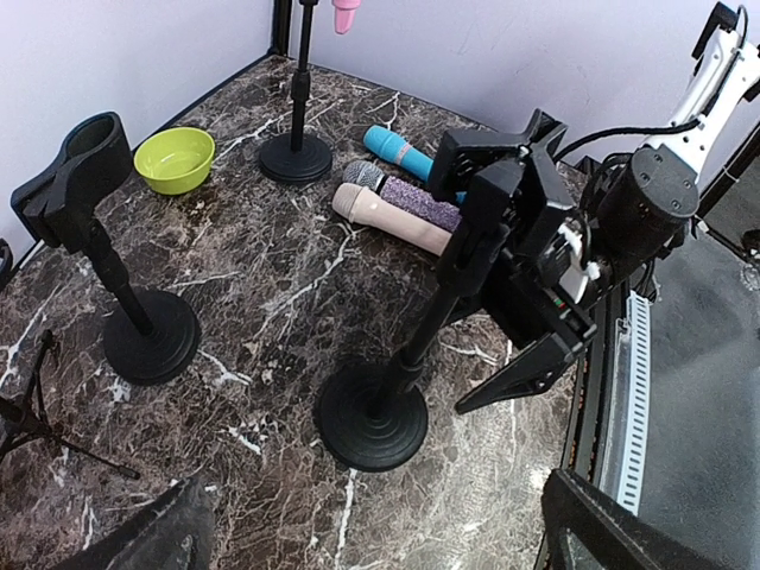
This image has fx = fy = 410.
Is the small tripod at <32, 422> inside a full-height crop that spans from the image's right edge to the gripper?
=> no
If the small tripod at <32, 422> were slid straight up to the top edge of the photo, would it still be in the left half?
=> yes
